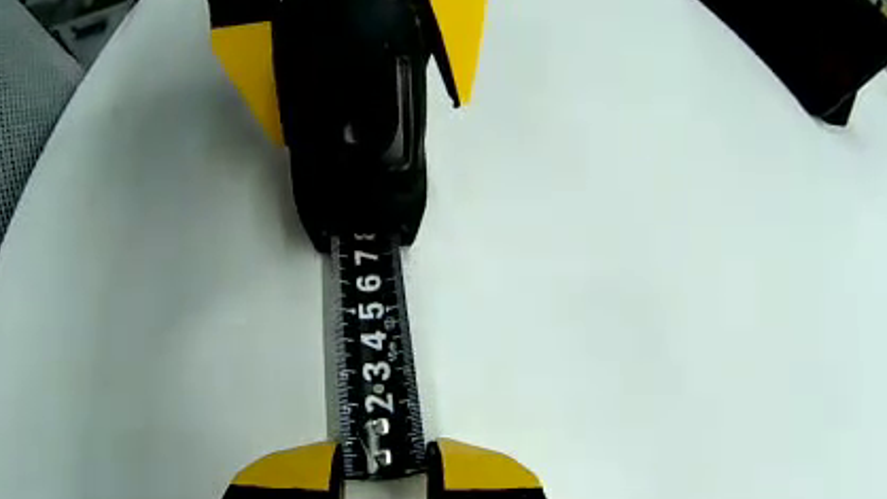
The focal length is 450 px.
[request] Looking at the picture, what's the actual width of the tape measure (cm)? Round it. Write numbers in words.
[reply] Two centimetres
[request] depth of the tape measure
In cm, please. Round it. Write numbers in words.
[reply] Thirteen centimetres
